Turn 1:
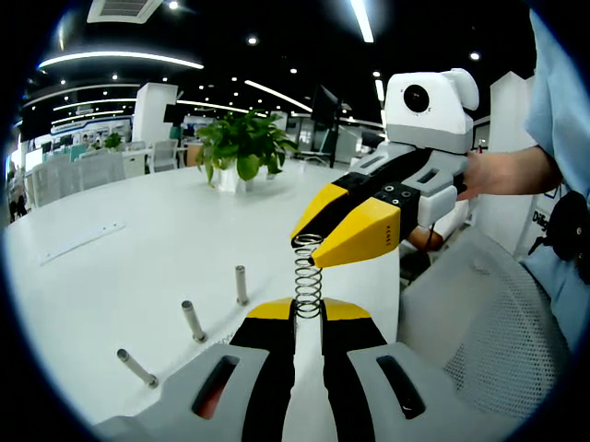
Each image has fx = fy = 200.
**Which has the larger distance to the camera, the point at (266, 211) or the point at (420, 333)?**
Probably the point at (266, 211).

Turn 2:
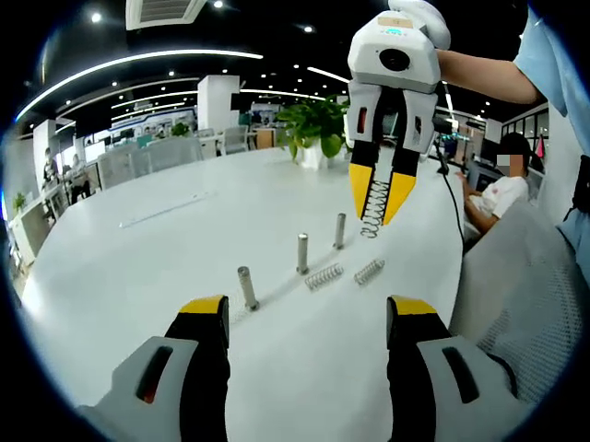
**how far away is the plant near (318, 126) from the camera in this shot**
62.0 centimeters or so.

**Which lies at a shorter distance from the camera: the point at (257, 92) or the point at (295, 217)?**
The point at (295, 217) is nearer.

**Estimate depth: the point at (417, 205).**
Looks like 46.1 centimeters.

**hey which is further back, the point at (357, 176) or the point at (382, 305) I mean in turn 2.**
The point at (382, 305) lies farther out.

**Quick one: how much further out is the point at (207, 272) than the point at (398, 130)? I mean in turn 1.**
The point at (207, 272) sits 12.5 centimeters further back.

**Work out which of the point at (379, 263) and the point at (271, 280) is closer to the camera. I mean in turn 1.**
I'd say the point at (271, 280).

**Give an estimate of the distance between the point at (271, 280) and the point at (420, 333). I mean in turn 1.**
It's about 22.5 centimeters.

